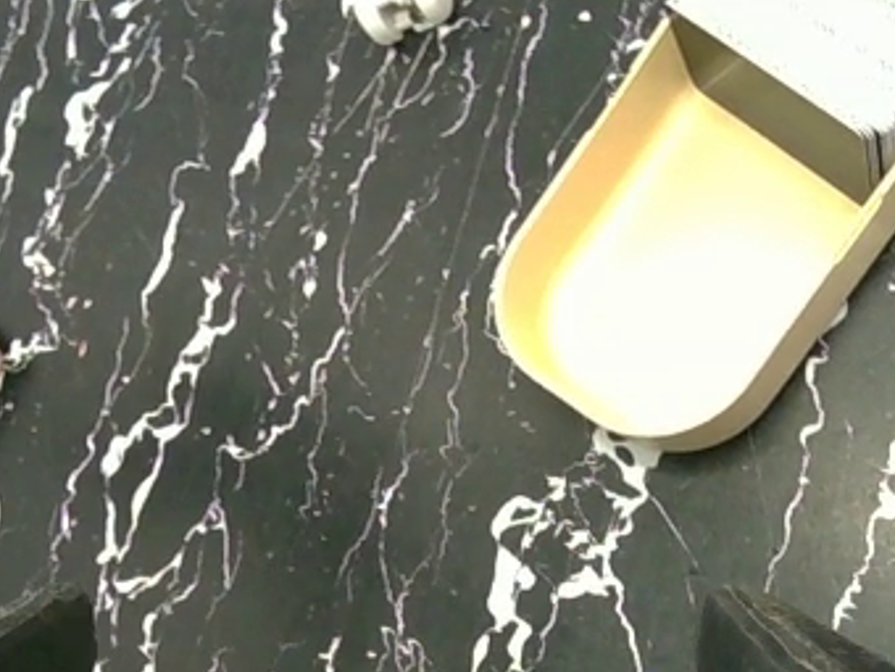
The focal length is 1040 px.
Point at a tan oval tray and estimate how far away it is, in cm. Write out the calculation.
Location: (690, 254)
Edge pixels: (630, 72), (881, 250)
Apparent size = √((881 − 630)² + (250 − 72)²) = 308 px
True size ≈ 10.7 cm
Depth = focal length × true size ÷ apparent size = 1040 × 10.7 ÷ 308 = 36.1 cm
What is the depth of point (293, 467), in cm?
45.4
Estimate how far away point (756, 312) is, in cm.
36.5
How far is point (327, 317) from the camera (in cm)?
45.7
